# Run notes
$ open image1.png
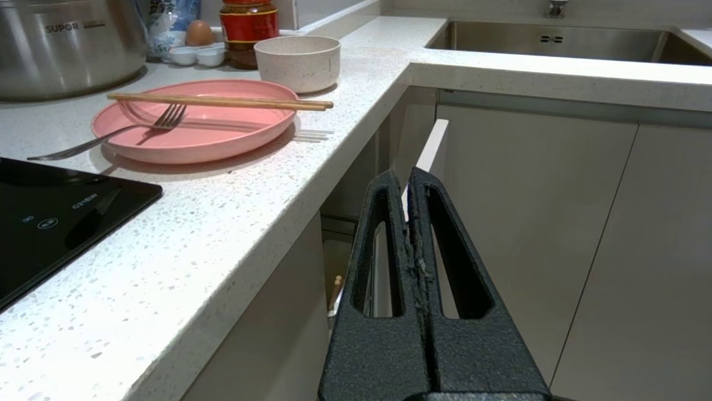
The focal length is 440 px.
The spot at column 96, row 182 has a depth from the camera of 14 inches.
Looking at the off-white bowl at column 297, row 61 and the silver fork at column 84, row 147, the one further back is the off-white bowl.
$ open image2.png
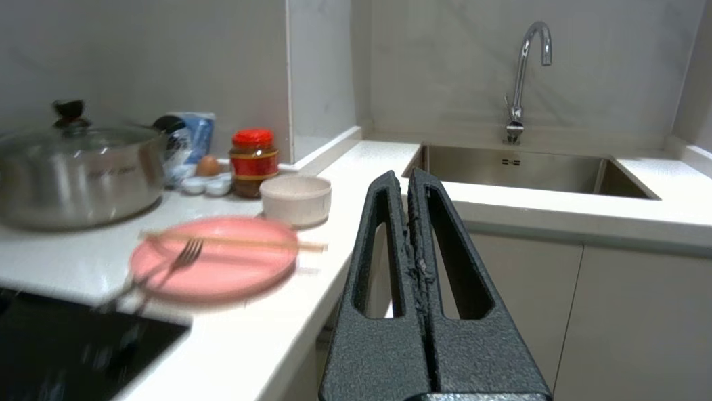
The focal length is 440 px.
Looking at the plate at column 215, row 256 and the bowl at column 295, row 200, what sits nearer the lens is the plate.
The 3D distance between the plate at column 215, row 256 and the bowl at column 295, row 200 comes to 6 inches.
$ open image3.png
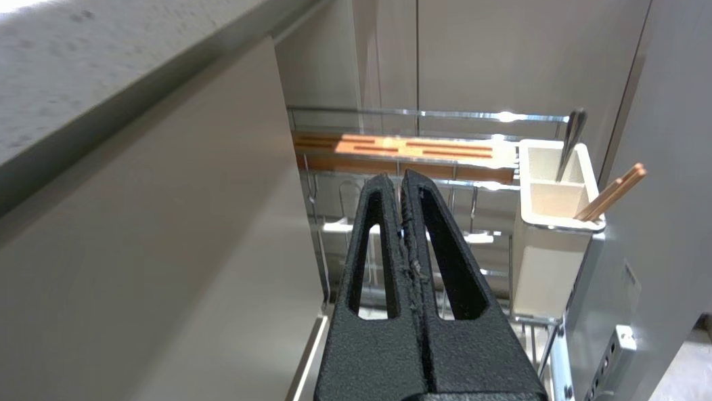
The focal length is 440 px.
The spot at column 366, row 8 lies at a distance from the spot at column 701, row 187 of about 19 inches.
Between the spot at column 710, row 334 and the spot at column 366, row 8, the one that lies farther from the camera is the spot at column 710, row 334.
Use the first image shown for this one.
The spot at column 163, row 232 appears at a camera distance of 12 inches.
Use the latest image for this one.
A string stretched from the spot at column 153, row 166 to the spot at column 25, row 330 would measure 4 inches.
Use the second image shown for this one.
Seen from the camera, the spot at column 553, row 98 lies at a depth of 51 inches.
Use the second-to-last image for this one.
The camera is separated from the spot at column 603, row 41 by 47 inches.
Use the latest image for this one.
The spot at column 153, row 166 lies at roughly 10 inches from the camera.
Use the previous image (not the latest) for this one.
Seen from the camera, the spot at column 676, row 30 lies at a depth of 45 inches.
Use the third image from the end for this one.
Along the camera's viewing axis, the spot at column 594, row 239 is 31 inches out.
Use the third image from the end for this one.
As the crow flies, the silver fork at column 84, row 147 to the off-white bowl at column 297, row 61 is 10 inches.
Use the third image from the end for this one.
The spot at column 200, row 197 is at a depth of 14 inches.
